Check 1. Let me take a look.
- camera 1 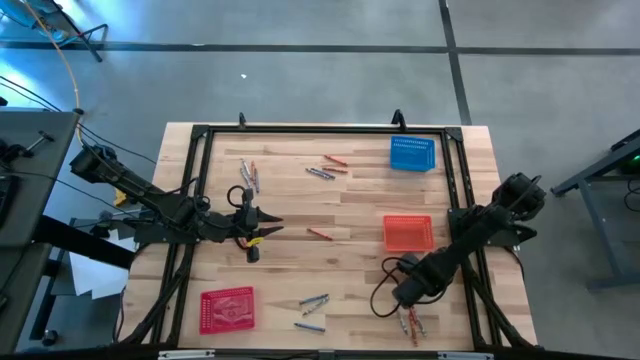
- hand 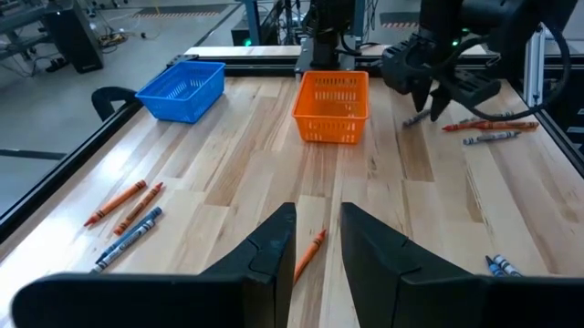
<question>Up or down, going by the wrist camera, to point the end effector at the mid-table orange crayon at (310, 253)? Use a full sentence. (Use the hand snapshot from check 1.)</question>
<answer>To point right at the mid-table orange crayon at (310, 253), the image-frame shift for the gripper is down.</answer>
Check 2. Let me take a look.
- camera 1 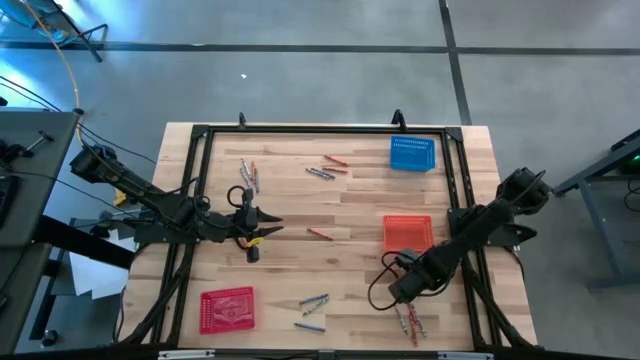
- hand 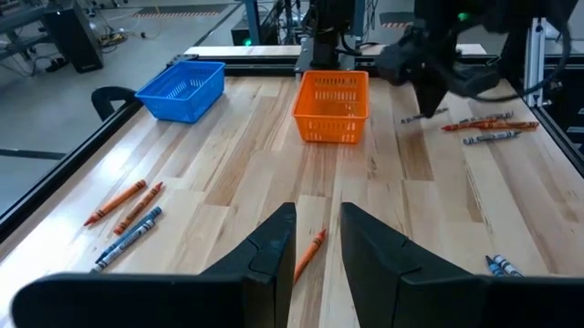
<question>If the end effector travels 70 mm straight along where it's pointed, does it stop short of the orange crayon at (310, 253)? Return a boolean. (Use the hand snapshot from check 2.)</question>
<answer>true</answer>
